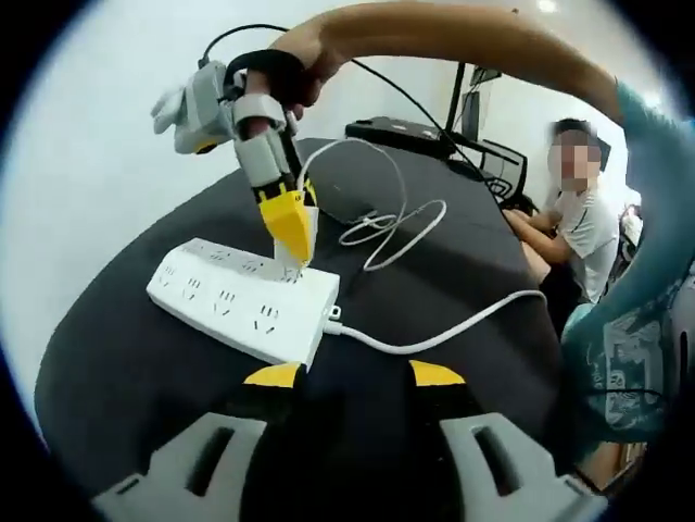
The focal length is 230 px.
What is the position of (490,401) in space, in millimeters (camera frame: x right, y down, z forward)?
(126, 125, 151)

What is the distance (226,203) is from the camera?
376mm

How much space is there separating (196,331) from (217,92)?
0.210 metres

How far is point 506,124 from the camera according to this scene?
1717 millimetres

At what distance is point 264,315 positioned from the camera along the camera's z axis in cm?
17.2

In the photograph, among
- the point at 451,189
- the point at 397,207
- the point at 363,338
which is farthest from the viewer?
the point at 451,189

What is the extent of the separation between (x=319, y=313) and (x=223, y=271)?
4.28 inches

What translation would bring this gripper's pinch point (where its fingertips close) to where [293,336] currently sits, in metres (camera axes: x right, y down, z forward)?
(-0.041, 0.005, 0.040)

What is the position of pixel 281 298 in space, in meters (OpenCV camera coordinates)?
(-0.058, 0.030, 0.185)

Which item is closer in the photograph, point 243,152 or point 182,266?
point 243,152

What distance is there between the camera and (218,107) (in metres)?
0.108

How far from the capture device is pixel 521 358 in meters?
0.183

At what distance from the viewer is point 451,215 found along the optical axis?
0.405 m

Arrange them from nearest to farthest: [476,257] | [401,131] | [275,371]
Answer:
[275,371], [476,257], [401,131]

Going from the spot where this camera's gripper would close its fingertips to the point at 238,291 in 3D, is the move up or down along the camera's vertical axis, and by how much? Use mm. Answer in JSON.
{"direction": "up", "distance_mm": 24}

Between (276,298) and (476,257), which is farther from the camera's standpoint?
(476,257)

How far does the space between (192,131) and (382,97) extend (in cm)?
235.3

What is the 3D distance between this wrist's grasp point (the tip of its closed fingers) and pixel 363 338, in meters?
0.076

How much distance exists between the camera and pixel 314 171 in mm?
520

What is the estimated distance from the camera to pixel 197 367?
0.513 feet

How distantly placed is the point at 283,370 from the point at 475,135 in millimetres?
1034

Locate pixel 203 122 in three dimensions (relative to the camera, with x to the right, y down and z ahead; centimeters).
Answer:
(-10.1, -9.6, 11.2)

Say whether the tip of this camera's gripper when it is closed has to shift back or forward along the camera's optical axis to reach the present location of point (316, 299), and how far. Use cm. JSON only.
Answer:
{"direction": "forward", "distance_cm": 6.4}

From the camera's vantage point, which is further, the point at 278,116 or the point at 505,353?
the point at 505,353

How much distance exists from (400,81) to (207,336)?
101.71 inches

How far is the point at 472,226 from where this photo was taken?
1.258 ft

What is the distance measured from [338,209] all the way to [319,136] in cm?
75.9
